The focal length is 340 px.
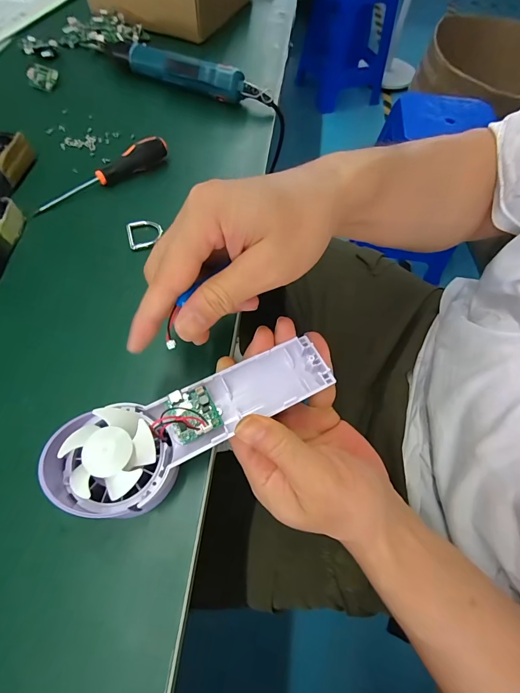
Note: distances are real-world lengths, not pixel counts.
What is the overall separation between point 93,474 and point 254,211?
0.161 metres

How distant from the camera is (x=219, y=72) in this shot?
0.397 m

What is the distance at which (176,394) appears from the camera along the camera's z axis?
8.47 inches

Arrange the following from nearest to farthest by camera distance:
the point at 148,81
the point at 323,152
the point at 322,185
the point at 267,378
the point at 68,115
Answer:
the point at 322,185 < the point at 267,378 < the point at 68,115 < the point at 148,81 < the point at 323,152

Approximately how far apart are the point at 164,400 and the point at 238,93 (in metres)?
0.393

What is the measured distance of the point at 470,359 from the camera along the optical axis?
31.1 cm

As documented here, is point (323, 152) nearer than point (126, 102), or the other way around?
point (126, 102)

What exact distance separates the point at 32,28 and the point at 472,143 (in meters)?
0.667

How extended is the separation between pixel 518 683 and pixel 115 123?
59.7 centimetres

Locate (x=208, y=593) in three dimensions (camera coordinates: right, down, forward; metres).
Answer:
(-0.061, 0.290, 0.405)

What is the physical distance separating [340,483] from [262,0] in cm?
81.8

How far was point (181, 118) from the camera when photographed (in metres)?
0.416

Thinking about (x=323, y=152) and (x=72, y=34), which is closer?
(x=72, y=34)

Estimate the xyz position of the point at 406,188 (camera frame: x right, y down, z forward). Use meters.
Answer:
(0.109, -0.118, 0.250)

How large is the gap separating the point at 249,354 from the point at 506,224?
0.867 feet

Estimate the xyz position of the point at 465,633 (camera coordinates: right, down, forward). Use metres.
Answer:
(0.130, 0.181, 0.219)

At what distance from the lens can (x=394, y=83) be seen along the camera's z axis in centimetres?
201.1

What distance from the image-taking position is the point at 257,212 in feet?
0.577

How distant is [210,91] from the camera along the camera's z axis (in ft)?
1.356

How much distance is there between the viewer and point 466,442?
29.7 cm

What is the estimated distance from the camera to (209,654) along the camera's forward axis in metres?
0.763

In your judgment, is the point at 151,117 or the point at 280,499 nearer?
the point at 280,499

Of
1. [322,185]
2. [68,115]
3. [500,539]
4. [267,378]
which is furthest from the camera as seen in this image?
[68,115]
